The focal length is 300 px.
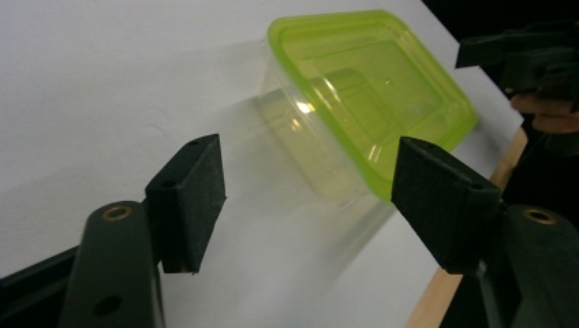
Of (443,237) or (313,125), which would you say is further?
(313,125)

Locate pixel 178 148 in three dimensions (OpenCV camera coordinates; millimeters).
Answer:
(-55, -8, 147)

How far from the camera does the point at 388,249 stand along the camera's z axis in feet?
0.603

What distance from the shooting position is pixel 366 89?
0.172m

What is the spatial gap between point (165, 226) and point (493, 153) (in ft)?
1.181

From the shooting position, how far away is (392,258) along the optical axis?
0.597 ft

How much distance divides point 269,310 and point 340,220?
0.068 meters

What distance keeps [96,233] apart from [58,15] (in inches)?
5.77

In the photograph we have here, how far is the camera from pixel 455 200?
7.8 cm

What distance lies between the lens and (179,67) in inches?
6.80

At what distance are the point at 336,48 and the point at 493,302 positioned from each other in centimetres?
15.0

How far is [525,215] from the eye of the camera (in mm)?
68

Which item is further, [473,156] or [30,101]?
[473,156]

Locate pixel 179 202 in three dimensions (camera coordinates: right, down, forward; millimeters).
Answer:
(-26, 10, 71)

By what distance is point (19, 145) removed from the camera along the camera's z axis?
0.115 metres

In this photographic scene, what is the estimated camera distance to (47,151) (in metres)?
0.119

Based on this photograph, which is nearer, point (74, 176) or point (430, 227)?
point (430, 227)

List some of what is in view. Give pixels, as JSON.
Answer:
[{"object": "box", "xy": [369, 96]}]
